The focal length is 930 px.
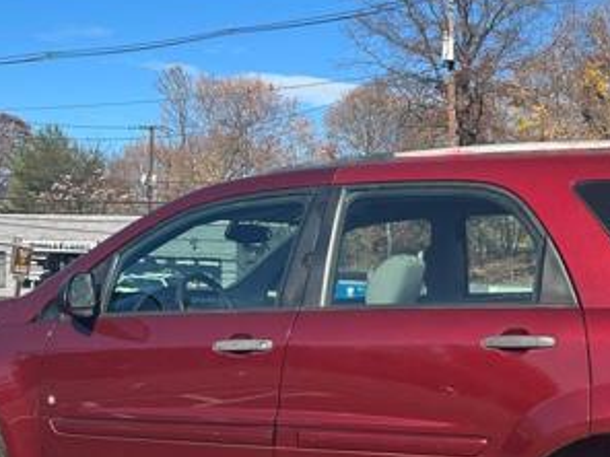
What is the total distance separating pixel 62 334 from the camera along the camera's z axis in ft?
13.7

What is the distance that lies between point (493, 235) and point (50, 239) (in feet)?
188

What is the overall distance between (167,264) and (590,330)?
6.35 ft

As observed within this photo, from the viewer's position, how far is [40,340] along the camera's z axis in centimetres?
423

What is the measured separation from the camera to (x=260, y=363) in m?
3.62

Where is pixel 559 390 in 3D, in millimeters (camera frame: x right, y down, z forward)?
(861, 547, 3050)

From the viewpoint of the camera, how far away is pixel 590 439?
3087 millimetres

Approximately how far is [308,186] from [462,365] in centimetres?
110

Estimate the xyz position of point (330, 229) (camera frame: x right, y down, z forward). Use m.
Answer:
(0.11, 0.01, 3.77)

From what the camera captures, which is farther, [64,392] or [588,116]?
[588,116]

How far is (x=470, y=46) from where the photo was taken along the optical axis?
3119cm

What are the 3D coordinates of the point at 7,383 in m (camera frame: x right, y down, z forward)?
(-1.30, 0.69, 4.24)

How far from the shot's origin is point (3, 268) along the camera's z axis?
50251mm

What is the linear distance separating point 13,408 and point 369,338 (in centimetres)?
175

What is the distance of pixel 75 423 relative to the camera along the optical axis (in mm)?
4058

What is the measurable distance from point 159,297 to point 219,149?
52358 mm

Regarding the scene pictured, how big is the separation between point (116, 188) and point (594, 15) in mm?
52644

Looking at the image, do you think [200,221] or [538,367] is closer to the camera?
[538,367]

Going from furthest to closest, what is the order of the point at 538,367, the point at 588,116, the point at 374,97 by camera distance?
the point at 374,97 → the point at 588,116 → the point at 538,367

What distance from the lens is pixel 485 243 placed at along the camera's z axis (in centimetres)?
357

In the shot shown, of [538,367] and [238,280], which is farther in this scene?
[238,280]

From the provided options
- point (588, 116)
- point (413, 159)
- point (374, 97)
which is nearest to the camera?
point (413, 159)

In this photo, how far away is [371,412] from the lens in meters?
3.36
